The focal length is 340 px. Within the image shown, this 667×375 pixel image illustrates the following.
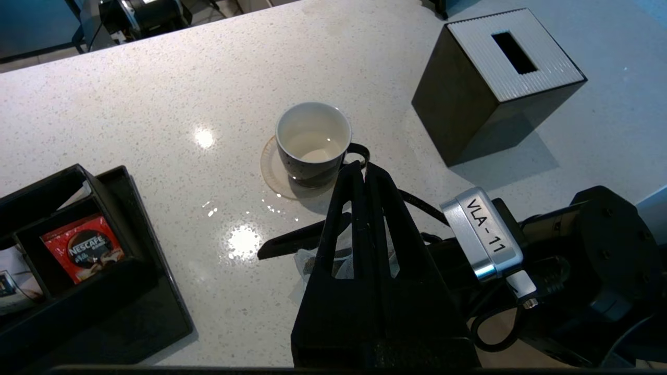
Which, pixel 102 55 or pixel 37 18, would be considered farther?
pixel 37 18

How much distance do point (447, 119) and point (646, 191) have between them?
1.174 ft

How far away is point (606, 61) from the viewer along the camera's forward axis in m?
0.65

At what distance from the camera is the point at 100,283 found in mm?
359

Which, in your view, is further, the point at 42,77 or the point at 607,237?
the point at 42,77

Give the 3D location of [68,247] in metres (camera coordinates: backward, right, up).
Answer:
(-0.368, -0.289, -0.063)

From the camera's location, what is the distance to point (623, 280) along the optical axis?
6.76 inches

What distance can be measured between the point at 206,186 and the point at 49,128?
0.25m

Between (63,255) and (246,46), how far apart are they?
41.6 cm

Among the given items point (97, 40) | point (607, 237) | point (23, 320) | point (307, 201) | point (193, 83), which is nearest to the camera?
point (607, 237)

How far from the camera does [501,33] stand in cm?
41.3

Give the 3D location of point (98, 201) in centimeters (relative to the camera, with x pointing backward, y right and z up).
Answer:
(-36.6, -25.3, -1.2)

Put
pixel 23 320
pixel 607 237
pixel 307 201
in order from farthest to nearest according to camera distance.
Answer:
pixel 307 201
pixel 23 320
pixel 607 237

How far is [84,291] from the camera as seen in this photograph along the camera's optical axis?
0.35 meters

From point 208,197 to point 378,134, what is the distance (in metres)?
0.27

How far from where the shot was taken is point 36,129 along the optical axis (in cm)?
48.5

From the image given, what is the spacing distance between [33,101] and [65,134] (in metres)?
0.08

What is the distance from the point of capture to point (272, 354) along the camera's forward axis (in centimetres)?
39.6

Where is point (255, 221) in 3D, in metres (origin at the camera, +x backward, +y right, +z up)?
(-0.460, -0.104, -0.042)

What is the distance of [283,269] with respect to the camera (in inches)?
17.20

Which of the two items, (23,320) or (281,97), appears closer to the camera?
(23,320)

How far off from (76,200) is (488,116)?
47.7 centimetres

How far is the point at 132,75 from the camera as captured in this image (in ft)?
1.77
